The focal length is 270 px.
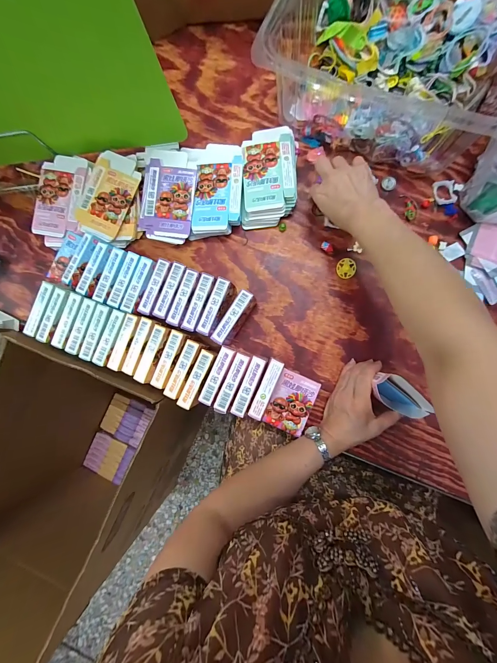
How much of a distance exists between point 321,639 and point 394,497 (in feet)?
1.155

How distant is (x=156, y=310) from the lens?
43.0cm

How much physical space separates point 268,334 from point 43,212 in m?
0.467

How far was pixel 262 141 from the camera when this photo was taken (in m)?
0.469

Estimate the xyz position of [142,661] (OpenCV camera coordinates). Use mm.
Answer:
(-68, 212, 176)

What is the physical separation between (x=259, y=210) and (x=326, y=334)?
0.782 ft

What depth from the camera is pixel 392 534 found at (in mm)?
236

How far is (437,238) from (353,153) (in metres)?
0.208

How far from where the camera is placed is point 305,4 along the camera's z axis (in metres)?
0.396

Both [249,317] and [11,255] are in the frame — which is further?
[11,255]

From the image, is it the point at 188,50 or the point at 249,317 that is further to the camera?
the point at 188,50

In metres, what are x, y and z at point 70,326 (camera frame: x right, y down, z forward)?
(-0.290, -0.008, 0.445)

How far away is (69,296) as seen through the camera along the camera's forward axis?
44.3 centimetres

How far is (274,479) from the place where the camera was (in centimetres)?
36.4

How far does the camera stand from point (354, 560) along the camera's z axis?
0.211m

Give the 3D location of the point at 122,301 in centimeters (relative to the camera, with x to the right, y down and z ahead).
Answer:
(-20.1, -4.8, 43.7)

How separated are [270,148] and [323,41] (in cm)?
19.5

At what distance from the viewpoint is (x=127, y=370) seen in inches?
16.89

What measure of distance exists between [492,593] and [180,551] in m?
0.249

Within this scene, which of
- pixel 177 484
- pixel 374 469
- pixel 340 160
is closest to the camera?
pixel 340 160

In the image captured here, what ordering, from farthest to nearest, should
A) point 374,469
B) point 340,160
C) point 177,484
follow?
point 177,484 > point 374,469 > point 340,160

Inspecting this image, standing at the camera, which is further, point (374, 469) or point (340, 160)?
point (374, 469)

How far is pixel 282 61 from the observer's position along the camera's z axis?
1.236 feet
